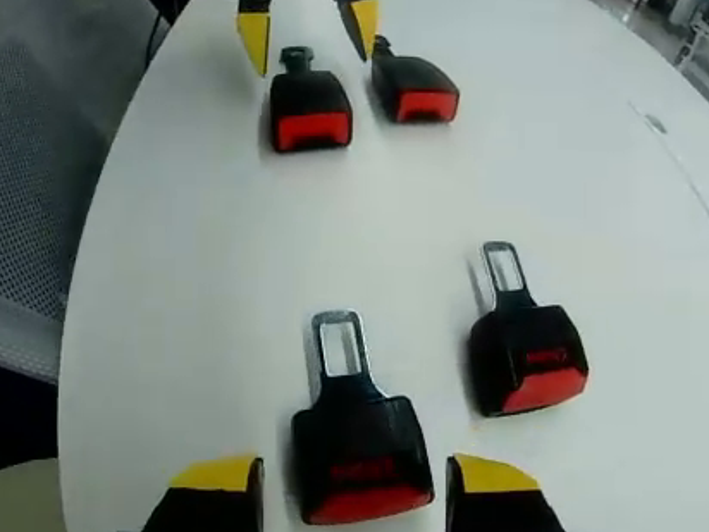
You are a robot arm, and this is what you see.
### which one closer to camera, pixel x=520, y=496 or pixel x=332, y=124?
Pixel x=520, y=496.

### which one closer to camera, pixel x=245, y=195 or pixel x=453, y=55?
Pixel x=245, y=195.

### which one closer to camera, pixel x=167, y=348 or pixel x=281, y=212?
Pixel x=167, y=348.

